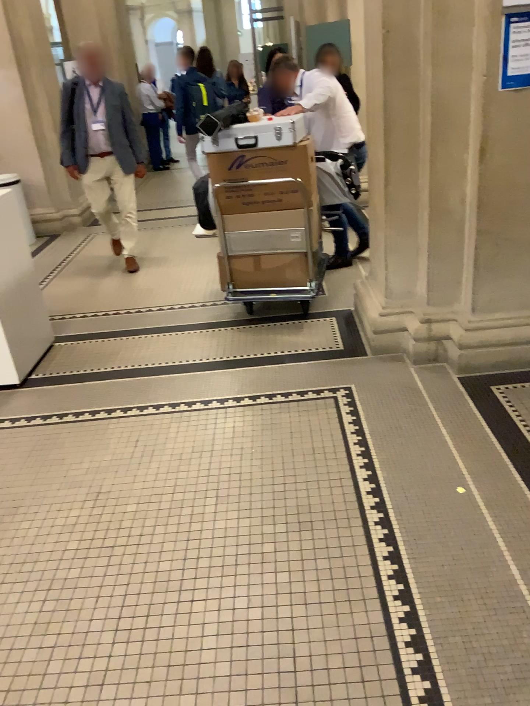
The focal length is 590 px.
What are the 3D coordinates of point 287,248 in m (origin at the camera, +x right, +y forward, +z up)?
(0.13, 3.59, 0.63)

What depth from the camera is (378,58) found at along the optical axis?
285 centimetres

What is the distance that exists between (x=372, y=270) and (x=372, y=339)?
0.40m

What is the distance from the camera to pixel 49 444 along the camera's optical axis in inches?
109

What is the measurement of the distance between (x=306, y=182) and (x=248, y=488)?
1926mm

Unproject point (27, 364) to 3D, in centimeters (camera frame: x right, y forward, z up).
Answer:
(-141, 348, -8)

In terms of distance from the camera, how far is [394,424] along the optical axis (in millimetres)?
2627

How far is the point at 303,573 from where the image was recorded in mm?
1913

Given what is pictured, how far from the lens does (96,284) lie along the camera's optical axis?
16.0 ft

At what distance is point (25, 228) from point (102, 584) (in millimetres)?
2320

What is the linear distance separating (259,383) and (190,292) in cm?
161

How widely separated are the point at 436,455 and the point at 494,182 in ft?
4.11

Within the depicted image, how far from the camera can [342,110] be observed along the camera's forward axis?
12.4 feet

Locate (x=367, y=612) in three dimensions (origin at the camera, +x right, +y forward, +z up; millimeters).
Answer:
(301, 1750, -778)

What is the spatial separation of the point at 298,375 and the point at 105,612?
1631 millimetres

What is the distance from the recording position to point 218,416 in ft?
9.37

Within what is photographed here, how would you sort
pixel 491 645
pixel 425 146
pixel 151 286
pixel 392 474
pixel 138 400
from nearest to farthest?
1. pixel 491 645
2. pixel 392 474
3. pixel 425 146
4. pixel 138 400
5. pixel 151 286

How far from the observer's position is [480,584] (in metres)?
1.80

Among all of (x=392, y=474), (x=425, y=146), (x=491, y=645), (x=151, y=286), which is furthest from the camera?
(x=151, y=286)

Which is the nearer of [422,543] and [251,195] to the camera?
[422,543]

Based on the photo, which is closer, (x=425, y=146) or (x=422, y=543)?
(x=422, y=543)

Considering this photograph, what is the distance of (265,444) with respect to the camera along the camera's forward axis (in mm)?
2604

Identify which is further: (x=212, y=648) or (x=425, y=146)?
(x=425, y=146)
